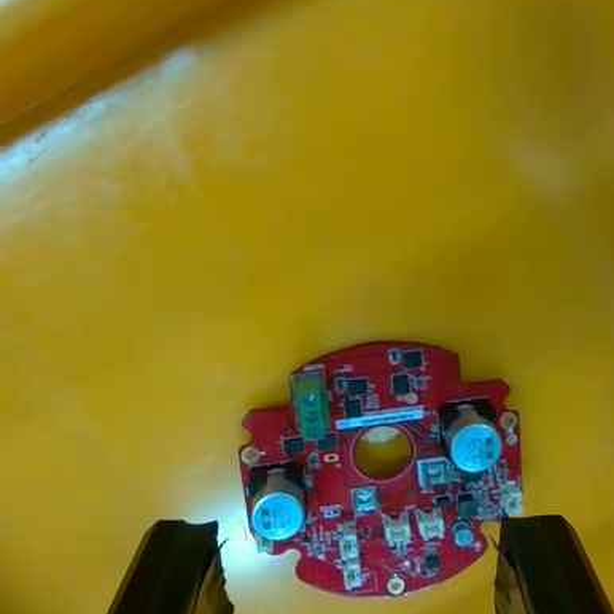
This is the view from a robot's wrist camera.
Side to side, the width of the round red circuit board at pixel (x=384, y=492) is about 92 millimeters.
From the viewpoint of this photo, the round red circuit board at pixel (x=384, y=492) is 205 millimeters away.
